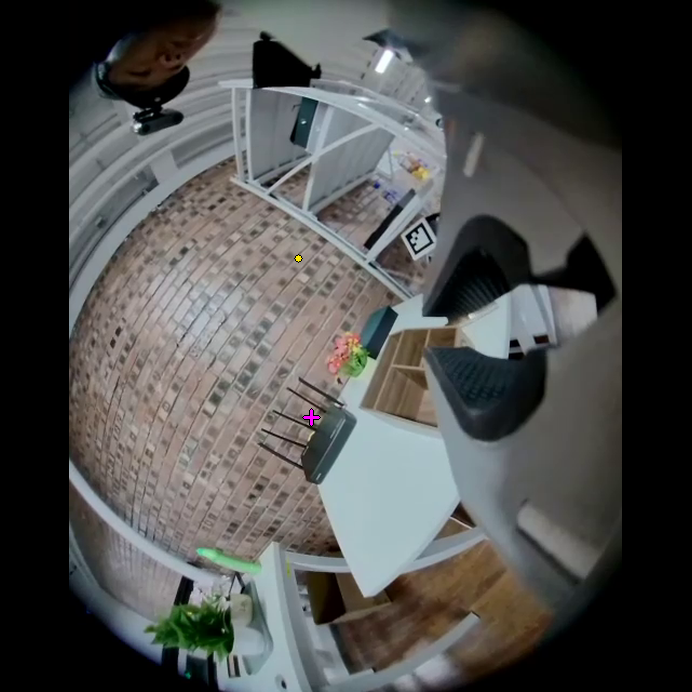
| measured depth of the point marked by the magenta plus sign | 26.3 in. |
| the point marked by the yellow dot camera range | 28.7 in. |
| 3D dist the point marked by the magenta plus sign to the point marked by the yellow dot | 29.2 in. |
